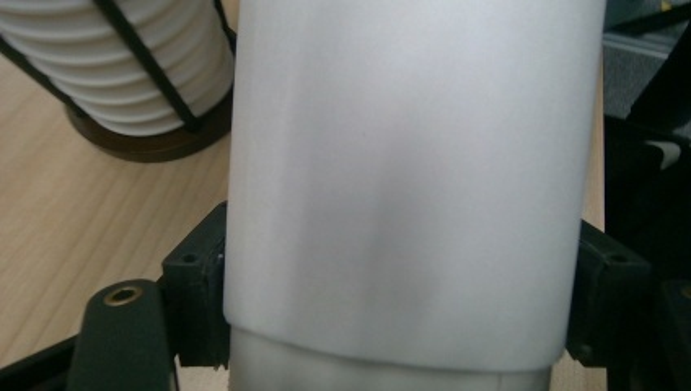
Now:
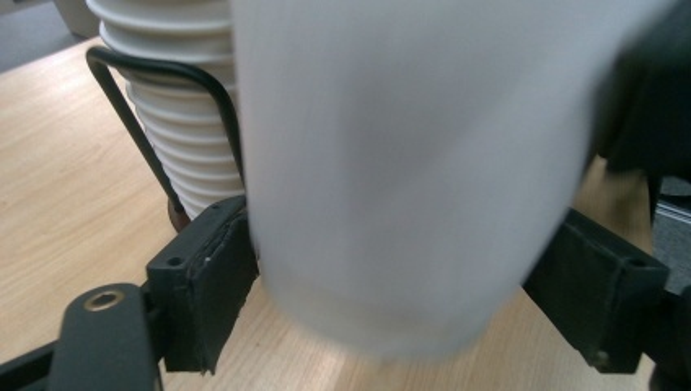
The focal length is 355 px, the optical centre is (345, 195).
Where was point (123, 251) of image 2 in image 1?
[31, 175]
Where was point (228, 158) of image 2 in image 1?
[105, 31]
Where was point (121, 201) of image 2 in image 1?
[6, 118]
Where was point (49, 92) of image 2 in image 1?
out of view
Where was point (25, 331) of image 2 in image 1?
out of view
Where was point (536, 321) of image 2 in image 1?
hidden
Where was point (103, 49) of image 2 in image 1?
out of view
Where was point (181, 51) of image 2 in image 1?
out of view
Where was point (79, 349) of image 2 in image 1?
on the gripper
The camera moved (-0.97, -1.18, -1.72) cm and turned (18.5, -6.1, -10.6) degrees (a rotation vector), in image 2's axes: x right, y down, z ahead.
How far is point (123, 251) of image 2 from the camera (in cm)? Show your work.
Match in image 1: (31, 175)
Lens distortion: small
With the camera's turn undone = (31, 175) rotated by (-18.5, 6.1, 10.6) degrees = (88, 237)
Disparity in x = 88 - 123 = -35 px
Pixels from centre = 88 - 345 = -257 px
Depth = (focal length * move right - pixels from centre * move ahead) / disparity = (355 * (-0.97) - (-257) * (-1.72)) / (-35) = (-344.35 - 442.04) / (-35) = -786.39 / (-35) = 22.5 cm
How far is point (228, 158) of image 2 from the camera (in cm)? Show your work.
Match in image 1: (105, 31)
Lens distortion: small
With the camera's turn undone = (105, 31) rotated by (-18.5, 6.1, 10.6) degrees = (195, 130)
Disparity in x = 195 - 228 = -33 px
Pixels from centre = 195 - 345 = -150 px
Depth = (focal length * move right - pixels from centre * move ahead) / disparity = (355 * (-0.97) - (-150) * (-1.72)) / (-33) = (-344.35 - 258) / (-33) = -602.35 / (-33) = 18.3 cm
